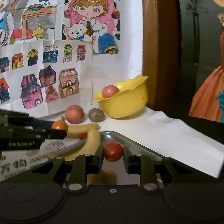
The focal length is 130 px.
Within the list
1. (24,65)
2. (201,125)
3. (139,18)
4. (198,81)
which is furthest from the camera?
(201,125)

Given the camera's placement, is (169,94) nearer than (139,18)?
No

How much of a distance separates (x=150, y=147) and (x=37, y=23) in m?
0.522

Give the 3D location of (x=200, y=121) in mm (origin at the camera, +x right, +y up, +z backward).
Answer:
(562, -52, -679)

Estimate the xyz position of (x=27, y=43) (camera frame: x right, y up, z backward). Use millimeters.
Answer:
(-265, 220, -300)

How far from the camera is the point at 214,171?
21.7cm

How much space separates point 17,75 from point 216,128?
3.498 feet

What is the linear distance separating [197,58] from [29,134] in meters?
0.785

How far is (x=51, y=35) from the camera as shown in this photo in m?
0.343

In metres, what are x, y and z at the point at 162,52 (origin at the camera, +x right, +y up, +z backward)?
(0.221, 0.269, -0.499)

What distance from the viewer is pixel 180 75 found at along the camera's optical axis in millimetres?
634

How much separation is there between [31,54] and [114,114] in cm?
35.0

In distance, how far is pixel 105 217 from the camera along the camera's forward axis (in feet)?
0.117

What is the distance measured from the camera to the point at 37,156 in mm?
280

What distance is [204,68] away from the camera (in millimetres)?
557

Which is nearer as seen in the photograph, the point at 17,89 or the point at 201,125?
the point at 17,89

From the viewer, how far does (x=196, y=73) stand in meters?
0.587

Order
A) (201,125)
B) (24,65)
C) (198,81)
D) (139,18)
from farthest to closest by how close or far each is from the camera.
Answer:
(201,125)
(198,81)
(139,18)
(24,65)

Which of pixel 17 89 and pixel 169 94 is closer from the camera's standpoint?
pixel 17 89

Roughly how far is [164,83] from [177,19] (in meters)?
0.398

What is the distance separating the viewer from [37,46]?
32.4 centimetres

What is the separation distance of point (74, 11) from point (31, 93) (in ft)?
1.095

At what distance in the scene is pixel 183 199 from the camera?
4.0cm
